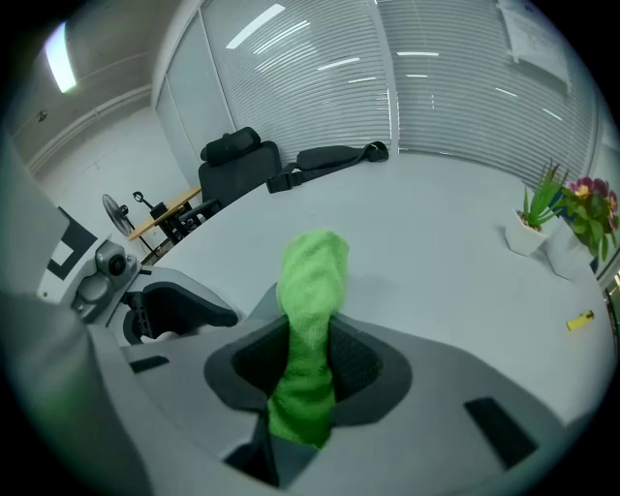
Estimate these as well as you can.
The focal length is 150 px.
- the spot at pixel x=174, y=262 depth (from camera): 26.3 cm
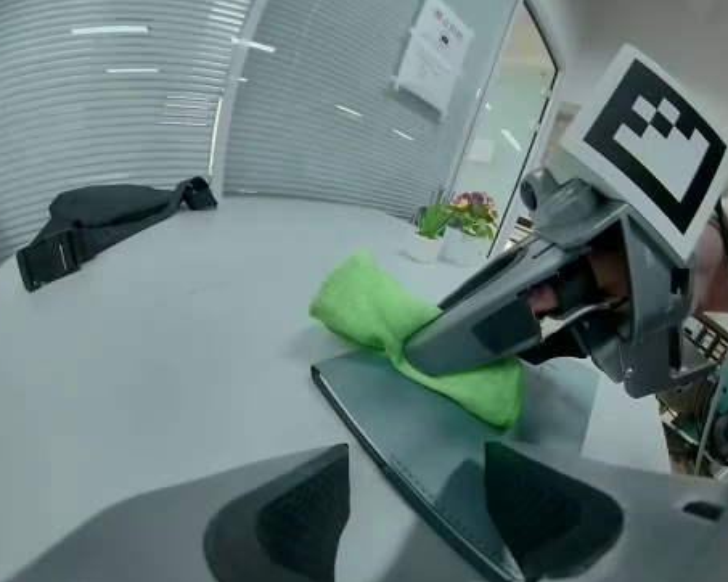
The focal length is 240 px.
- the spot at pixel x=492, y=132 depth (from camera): 143.4 cm
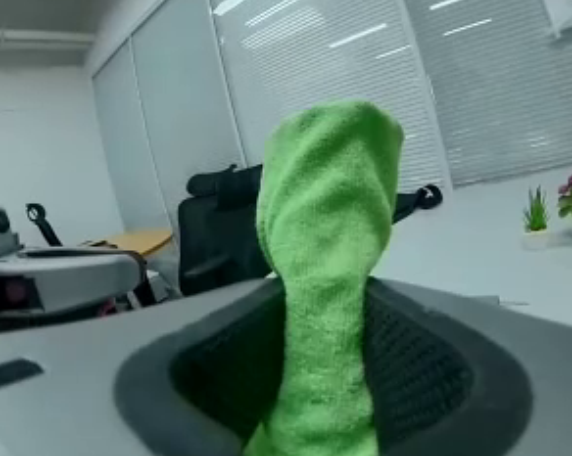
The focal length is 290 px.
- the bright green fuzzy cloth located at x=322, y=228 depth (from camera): 11.1 cm
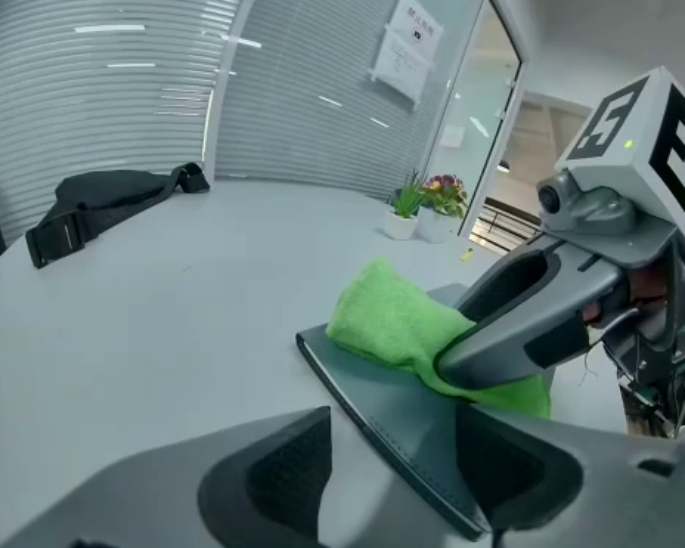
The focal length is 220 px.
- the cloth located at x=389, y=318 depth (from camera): 10.3 cm
